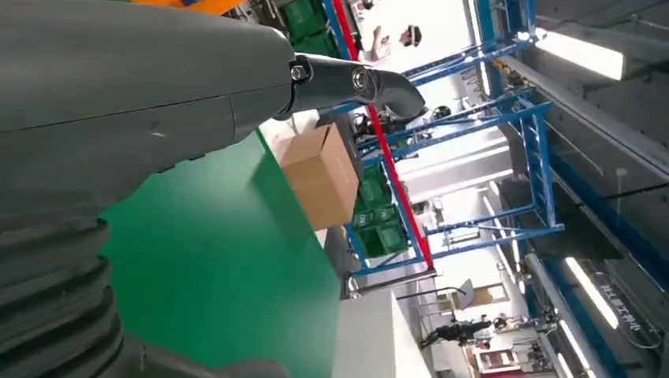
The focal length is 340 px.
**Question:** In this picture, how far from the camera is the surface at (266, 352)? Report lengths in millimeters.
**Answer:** 565 millimeters

